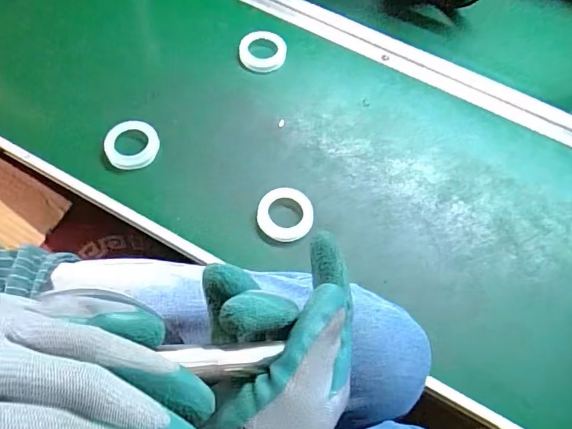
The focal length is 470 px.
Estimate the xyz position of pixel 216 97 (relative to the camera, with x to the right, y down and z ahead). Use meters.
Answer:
(-0.087, -0.147, 0.589)

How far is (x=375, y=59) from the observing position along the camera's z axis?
60.9cm

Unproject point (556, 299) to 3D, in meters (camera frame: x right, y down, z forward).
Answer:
(0.279, 0.088, 0.485)

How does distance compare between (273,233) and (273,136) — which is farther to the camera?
(273,136)

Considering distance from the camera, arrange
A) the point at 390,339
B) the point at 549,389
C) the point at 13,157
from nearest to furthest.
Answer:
the point at 390,339 → the point at 549,389 → the point at 13,157

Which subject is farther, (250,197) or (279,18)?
(279,18)

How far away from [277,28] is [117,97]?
238mm

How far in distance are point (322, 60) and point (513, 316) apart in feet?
1.211

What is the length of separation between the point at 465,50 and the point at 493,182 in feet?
0.677

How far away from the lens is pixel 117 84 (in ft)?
2.131

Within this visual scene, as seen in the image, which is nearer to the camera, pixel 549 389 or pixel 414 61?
pixel 549 389

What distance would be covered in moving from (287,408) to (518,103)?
0.513 meters

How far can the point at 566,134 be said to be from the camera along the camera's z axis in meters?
0.576

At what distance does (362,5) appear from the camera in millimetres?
705

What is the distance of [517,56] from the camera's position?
62.5 cm

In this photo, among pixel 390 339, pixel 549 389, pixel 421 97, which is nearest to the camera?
pixel 390 339

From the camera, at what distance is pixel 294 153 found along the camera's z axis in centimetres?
53.7

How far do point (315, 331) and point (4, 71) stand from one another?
0.626m

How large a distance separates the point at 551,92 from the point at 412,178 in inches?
9.74

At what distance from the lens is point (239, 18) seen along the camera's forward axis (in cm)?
61.5

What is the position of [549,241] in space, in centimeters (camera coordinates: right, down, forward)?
(28.3, 2.8, 50.4)

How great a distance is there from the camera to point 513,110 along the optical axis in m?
0.580

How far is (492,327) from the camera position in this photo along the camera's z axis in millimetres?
473
